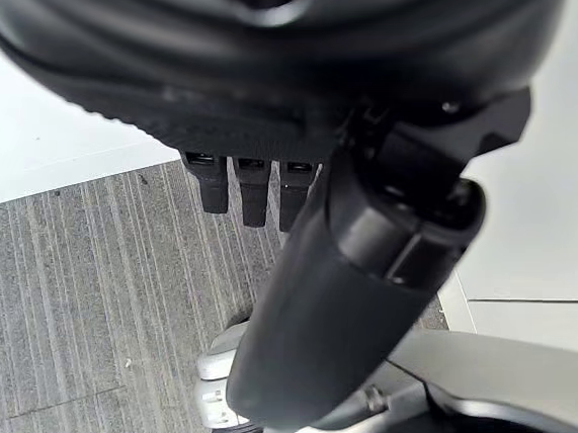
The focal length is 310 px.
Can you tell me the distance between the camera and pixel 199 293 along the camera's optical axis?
2.030 feet

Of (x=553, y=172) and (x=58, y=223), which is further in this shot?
(x=58, y=223)

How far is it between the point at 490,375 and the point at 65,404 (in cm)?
77.7

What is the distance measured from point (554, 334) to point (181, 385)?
60.7 cm

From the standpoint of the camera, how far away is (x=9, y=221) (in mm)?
653

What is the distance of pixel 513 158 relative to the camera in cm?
34.6

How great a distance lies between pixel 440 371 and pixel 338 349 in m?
0.035

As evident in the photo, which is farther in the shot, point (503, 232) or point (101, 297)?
point (101, 297)

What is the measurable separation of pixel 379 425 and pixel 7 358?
32.11 inches

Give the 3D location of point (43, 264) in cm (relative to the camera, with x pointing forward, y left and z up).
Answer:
(63.6, 49.9, -9.8)

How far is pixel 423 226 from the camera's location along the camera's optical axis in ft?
0.155

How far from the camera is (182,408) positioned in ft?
1.912

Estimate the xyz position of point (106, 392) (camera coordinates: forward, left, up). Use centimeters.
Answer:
(59.0, 35.3, -34.1)

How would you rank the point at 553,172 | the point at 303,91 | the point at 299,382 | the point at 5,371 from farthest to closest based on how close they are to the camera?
the point at 5,371, the point at 553,172, the point at 299,382, the point at 303,91

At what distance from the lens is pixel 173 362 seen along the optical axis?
59.8cm

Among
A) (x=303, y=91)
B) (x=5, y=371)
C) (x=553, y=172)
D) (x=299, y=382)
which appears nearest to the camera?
(x=303, y=91)

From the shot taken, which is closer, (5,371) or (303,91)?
(303,91)

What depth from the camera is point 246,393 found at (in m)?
0.084

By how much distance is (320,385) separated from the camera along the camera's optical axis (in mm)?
73

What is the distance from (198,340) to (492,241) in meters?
0.541

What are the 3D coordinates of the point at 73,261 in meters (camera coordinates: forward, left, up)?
(0.636, 0.438, -0.092)

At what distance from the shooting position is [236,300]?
0.615m

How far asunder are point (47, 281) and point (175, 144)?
2.408 feet
